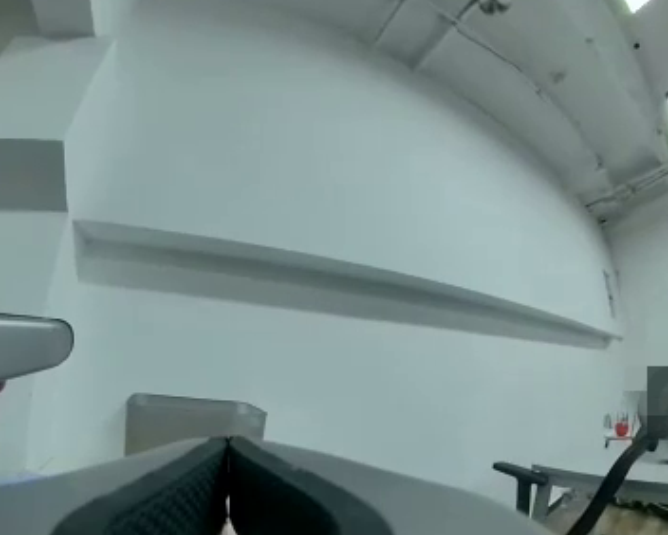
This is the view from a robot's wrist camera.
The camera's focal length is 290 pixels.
the surface at <118, 245> range from camera: 75 cm
range delta the surface at <473, 179> minus the surface at <114, 382>: 105 cm
the surface at <395, 86> camera depth: 163 cm
camera-to-surface at <209, 357> distance: 81 cm
the surface at <359, 169> camera distance: 119 cm
depth of the surface at <393, 389>: 114 cm
true distance the surface at <393, 389> to the surface at <473, 179>: 124 cm
